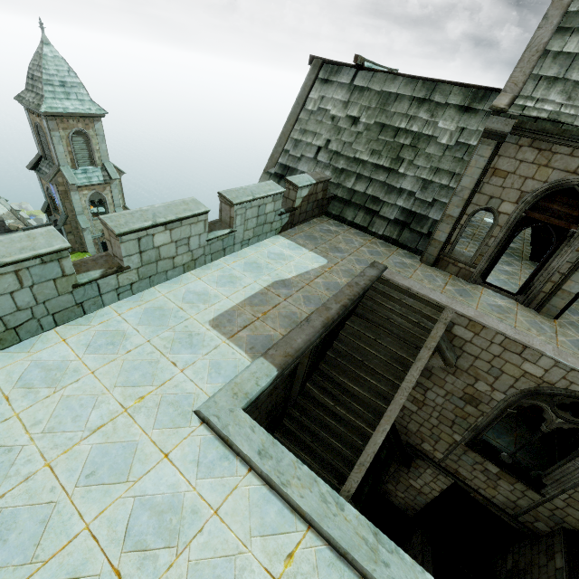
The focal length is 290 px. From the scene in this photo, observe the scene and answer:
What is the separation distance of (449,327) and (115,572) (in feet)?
29.8

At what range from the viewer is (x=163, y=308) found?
21.9ft

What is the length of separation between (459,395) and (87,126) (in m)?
38.3

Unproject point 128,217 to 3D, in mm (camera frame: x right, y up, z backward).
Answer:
(-3465, 1552, -6246)

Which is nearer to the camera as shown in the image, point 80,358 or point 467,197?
point 80,358

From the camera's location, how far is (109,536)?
3459 millimetres

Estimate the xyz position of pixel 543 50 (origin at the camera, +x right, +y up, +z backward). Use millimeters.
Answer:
(6773, 6386, -7727)

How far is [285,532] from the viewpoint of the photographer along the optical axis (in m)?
3.76

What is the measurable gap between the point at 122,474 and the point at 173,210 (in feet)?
17.6

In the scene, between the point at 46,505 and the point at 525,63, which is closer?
the point at 46,505

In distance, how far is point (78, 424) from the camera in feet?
14.4

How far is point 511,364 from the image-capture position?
26.9 ft

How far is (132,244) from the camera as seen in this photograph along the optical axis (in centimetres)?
623

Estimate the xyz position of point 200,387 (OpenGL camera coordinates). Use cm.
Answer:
(-161, -177, -521)

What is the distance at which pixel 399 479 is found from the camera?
13.0 m

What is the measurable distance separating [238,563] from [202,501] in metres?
0.82

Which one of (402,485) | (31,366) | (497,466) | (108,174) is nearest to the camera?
(31,366)

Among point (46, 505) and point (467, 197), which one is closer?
point (46, 505)

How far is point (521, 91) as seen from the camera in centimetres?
791

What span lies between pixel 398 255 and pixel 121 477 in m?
10.2

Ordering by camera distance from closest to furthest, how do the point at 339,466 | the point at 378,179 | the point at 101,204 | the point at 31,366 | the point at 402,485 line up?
the point at 31,366
the point at 339,466
the point at 378,179
the point at 402,485
the point at 101,204

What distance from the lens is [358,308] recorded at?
9.55 meters

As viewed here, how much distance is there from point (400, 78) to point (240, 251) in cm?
1019
